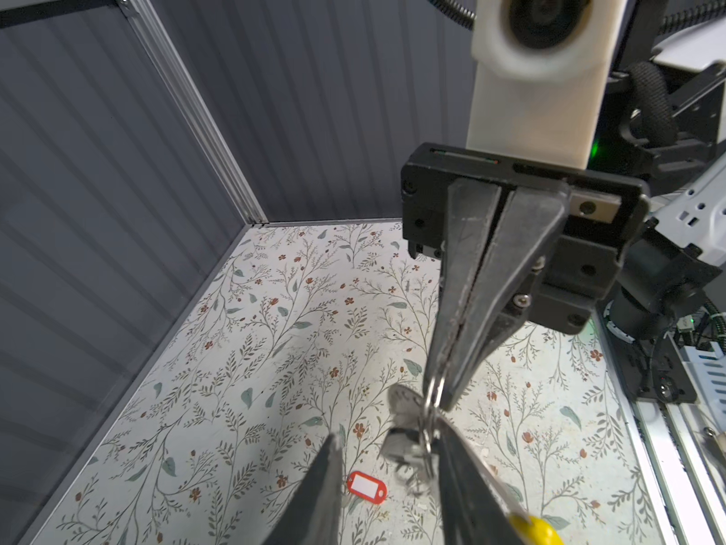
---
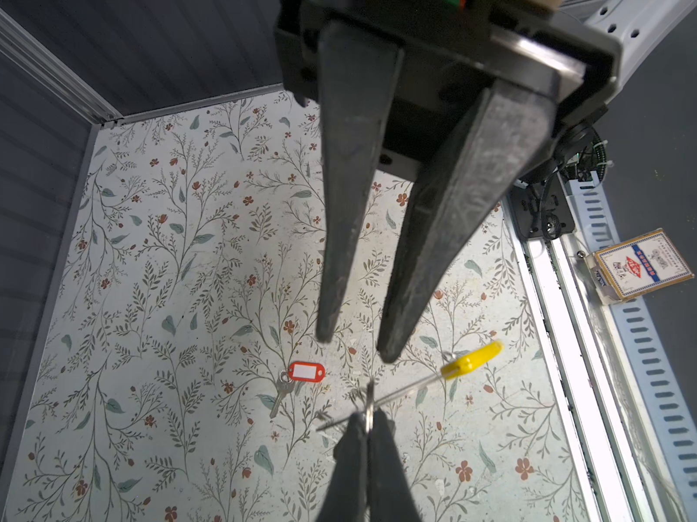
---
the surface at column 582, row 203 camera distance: 0.38 metres
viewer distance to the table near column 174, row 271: 0.47 metres
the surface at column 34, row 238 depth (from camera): 0.52 metres
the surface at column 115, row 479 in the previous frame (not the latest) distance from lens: 0.44 metres
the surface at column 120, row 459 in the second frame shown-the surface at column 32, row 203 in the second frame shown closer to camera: The surface at column 120, row 459 in the second frame shown
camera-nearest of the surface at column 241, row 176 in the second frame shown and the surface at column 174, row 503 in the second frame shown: The surface at column 174, row 503 in the second frame shown
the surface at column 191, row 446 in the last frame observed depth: 0.38 metres
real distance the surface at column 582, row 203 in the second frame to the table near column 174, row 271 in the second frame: 0.60 metres
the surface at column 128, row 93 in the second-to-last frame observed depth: 0.57 metres
